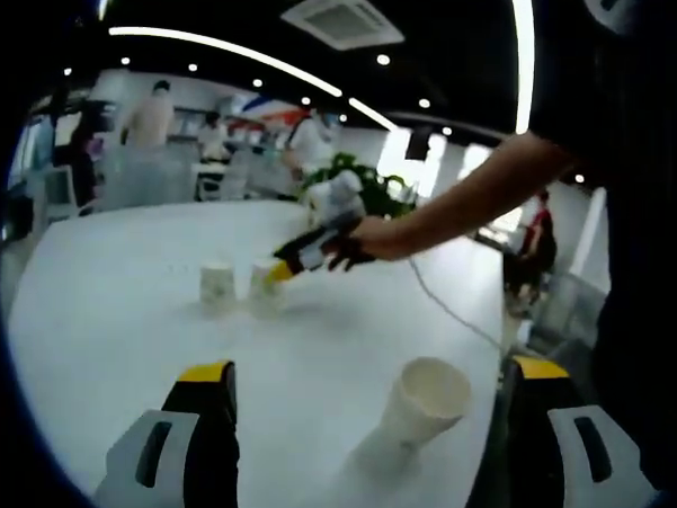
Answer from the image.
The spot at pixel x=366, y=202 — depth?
75.5 centimeters from the camera.
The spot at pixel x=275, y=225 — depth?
85.5 centimeters from the camera.
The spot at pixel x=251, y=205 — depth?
109.0 centimeters from the camera.
